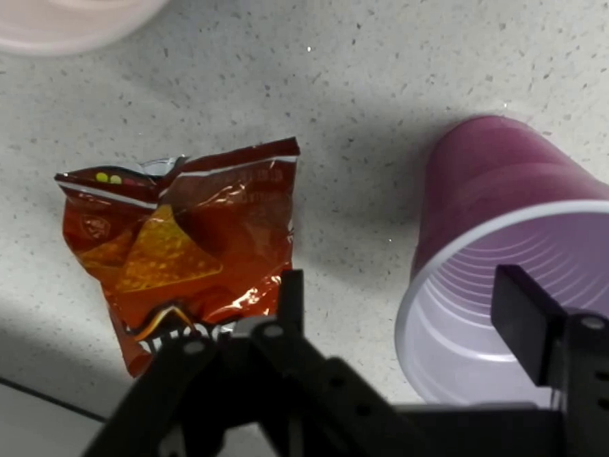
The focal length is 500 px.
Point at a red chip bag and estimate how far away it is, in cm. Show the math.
Location: (195, 260)
Edges: (90, 275), (292, 245)
Size in the image = √((292 - 90)² + (275 - 245)²) = 204 px
Real size ≈ 9.3 cm
Depth = focal length × real size / size in the image = 500 × 9.3 / 204 = 22.8 cm
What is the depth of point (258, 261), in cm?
23.4
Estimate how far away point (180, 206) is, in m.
0.22
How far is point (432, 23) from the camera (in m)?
0.21
